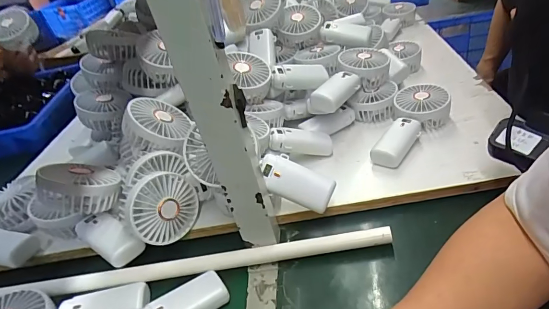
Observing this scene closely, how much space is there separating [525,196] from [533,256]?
5.4 cm

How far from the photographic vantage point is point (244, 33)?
703 mm

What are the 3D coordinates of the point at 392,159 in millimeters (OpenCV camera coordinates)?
(165, 7, 515)

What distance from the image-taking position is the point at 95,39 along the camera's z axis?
69.3 centimetres

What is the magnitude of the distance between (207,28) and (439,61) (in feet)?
1.985

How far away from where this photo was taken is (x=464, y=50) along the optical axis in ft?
5.156

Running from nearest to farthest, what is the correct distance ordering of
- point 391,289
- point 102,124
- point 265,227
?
point 391,289, point 265,227, point 102,124

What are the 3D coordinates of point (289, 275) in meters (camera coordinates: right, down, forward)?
(0.018, 0.140, 0.435)

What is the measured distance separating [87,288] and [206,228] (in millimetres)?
149

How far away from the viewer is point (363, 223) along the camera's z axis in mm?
485

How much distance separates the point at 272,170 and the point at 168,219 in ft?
0.457

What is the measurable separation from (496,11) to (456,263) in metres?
0.754

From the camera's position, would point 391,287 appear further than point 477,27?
No

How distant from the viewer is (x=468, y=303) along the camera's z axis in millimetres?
286

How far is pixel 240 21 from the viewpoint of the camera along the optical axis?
0.353 metres

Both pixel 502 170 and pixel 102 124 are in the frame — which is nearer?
pixel 502 170

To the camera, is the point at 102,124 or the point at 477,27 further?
the point at 477,27

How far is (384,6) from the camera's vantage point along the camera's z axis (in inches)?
40.98

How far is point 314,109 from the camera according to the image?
592mm

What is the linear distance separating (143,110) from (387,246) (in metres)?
0.366

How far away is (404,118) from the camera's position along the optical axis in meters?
0.557

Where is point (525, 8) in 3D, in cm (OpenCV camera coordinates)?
(30.6, -17.8, 44.1)

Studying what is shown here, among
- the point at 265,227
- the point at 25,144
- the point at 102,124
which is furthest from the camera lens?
the point at 25,144
